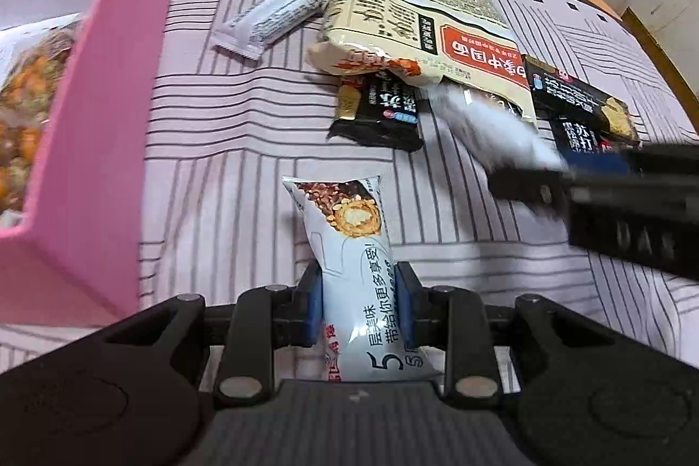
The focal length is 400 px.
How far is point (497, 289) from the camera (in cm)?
20.6
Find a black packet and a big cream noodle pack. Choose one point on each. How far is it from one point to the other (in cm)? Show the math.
Black packet: at (377, 111), depth ≈ 24.2 cm
Big cream noodle pack: at (420, 27), depth ≈ 25.0 cm
Offset in the image plane ≈ 6.5 cm
Depth offset = 25.0 − 24.2 = 0.8 cm
Total distance = √(offset in the image plane² + depth offset²) = √(6.5² + 0.8²) = 6.5 cm
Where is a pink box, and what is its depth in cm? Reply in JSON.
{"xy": [102, 124], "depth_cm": 14.4}
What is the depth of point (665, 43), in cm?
120.0
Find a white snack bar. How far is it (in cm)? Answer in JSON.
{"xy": [355, 270], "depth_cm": 13.2}
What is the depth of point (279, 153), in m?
0.23
